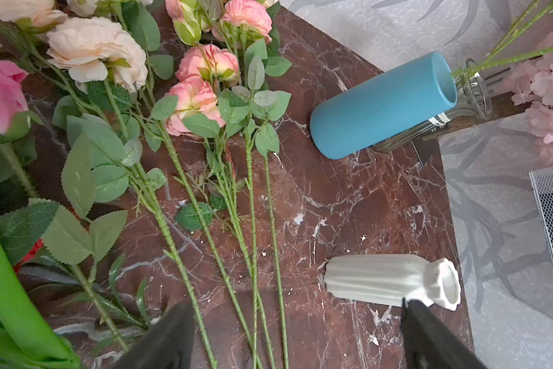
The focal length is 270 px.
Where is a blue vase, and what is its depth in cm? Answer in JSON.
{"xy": [411, 93], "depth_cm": 34.6}
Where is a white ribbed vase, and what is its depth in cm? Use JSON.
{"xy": [384, 278], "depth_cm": 34.4}
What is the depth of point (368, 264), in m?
0.375
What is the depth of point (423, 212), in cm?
67.6
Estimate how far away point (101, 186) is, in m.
0.249
